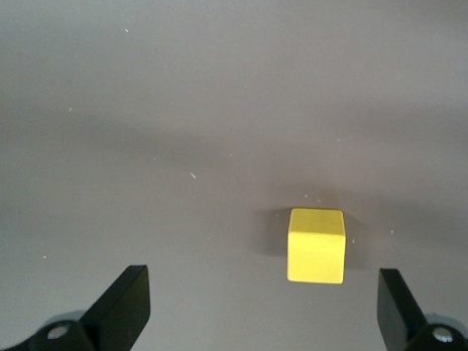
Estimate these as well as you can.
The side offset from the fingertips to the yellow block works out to 3.3 centimeters right.
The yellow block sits 34.1 centimeters from the camera.
